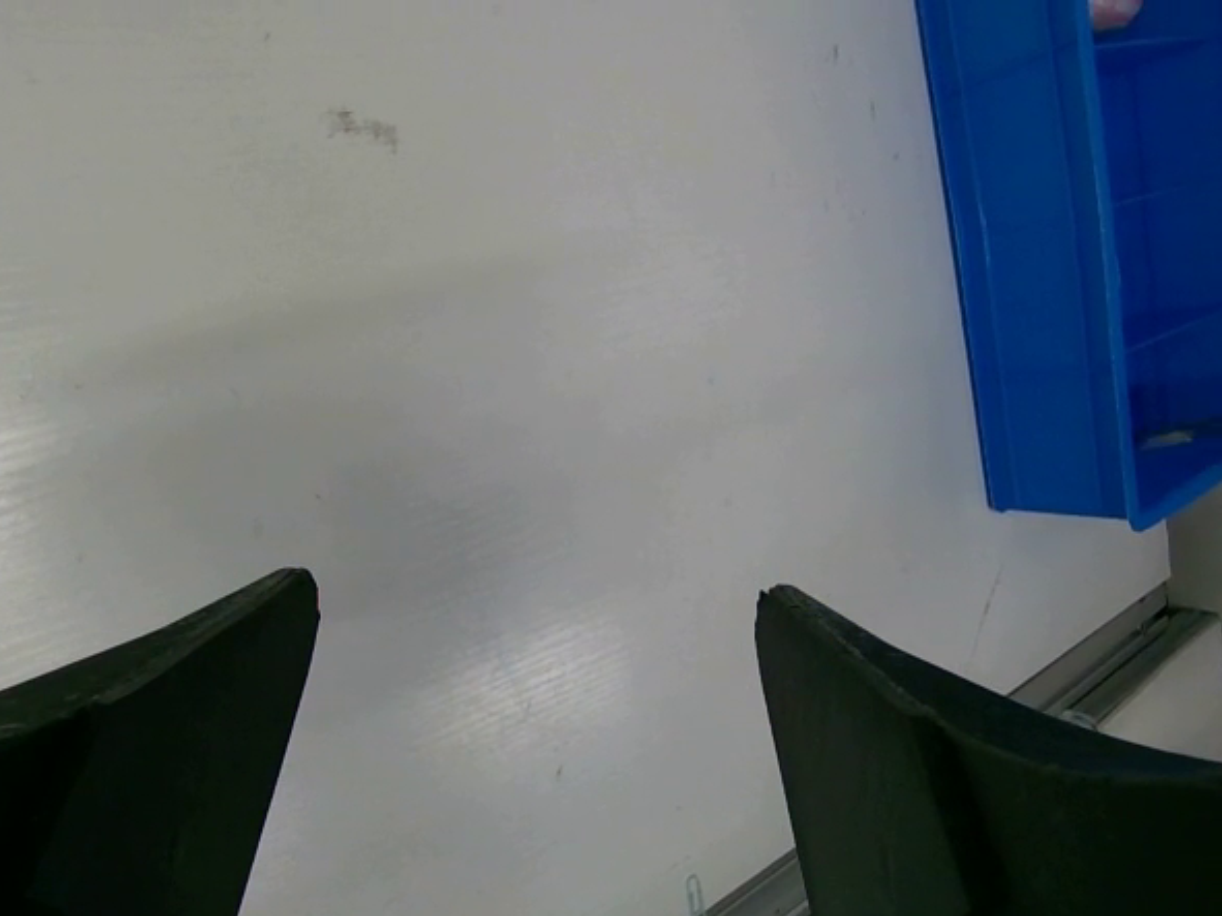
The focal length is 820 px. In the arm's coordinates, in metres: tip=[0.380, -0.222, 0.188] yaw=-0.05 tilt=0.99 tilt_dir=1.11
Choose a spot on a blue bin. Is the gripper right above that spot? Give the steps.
Blue bin: at (1082, 139)
Going straight down, the gripper lands at: (308, 542)
Gap right in the picture ~ 0.349 m
Gap up in the picture ~ 0.196 m
Picture right, in the arm's axes = (cos(yaw), sin(yaw)) = (cos(-0.05), sin(-0.05)) = (0.999, -0.050)
Picture up, in the arm's axes = (-sin(yaw), cos(yaw)) = (0.050, 0.999)
Move = gap right * picture right + gap up * picture up = 0.349 * (0.999, -0.050) + 0.196 * (0.050, 0.999) = (0.358, 0.178) m
Goal = tip + move = (0.380, -0.222) + (0.358, 0.178) = (0.738, -0.044) m
Distance to move = sqrt(0.358**2 + 0.178**2) = 0.400 m
Lined up (within 0.02 m)? 0.400 >= 0.02, so no
